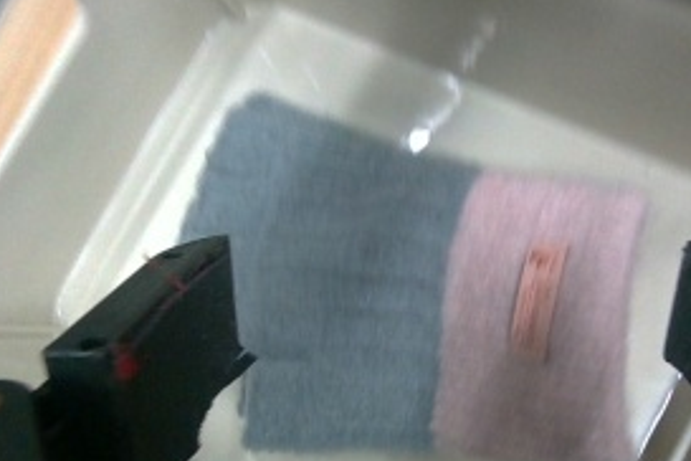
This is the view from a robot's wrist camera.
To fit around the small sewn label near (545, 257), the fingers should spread 0.010 m.
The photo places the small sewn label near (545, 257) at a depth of 0.146 m.
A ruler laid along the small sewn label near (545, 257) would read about 0.030 m.
